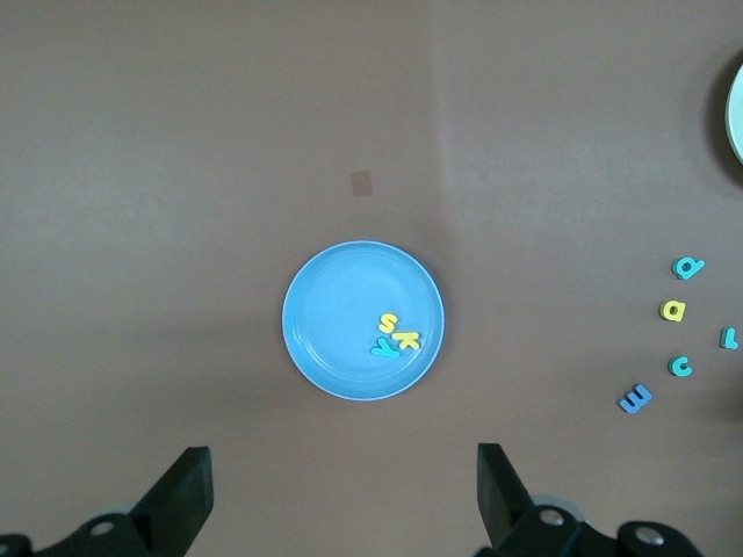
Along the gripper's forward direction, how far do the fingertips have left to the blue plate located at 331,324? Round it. Estimated 0.40 metres.
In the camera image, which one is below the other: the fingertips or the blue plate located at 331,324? The fingertips appear below the blue plate located at 331,324 in the camera image.
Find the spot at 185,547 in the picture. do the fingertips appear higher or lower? In the picture, the fingertips appear higher than the spot at 185,547.
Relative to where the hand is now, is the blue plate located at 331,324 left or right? I'd say left.
